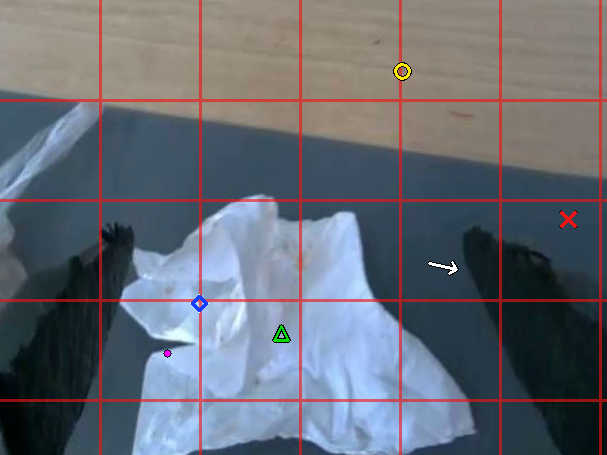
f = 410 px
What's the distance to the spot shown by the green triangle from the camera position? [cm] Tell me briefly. 13.0 cm or so.
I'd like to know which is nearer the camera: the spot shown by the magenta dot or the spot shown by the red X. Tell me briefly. The spot shown by the magenta dot, it seems.
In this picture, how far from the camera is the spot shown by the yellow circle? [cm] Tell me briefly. The depth is 22.4 cm.
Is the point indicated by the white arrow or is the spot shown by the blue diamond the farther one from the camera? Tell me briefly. The point indicated by the white arrow is the more distant one.
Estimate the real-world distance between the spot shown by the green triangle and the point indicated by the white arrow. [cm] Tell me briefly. Somewhere around 8.5 cm.
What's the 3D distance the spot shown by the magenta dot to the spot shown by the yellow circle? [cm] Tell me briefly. Close to 16.3 cm.
